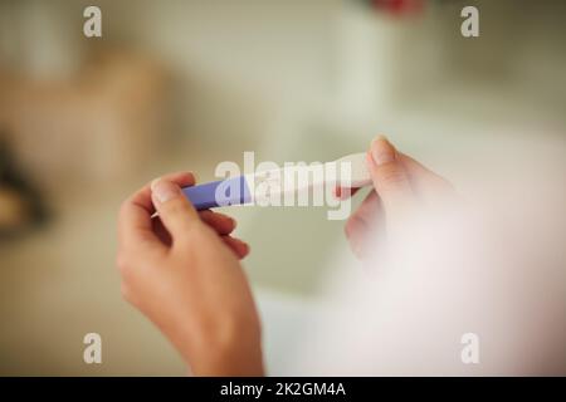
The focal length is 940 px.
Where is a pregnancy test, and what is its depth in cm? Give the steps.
Pixel: (281, 182)
Endpoints: (188, 197), (366, 167)
Span in the image = √((366 - 188)² + (197 - 167)²) = 181 px
True span ≈ 11.6 cm
Distance from the camera = focal length · true span / span in the image = 940 · 11.6 / 181 = 60.2 cm
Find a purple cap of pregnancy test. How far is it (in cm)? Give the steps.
Pixel: (219, 194)
Endpoints: (186, 196), (248, 190)
Span in the image = √((248 - 186)² + (196 - 190)²) = 62 px
True span ≈ 4.0 cm
Distance from the camera = focal length · true span / span in the image = 940 · 4.0 / 62 = 60.6 cm
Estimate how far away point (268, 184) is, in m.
0.599
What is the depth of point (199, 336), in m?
0.537
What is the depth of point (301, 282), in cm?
79.8
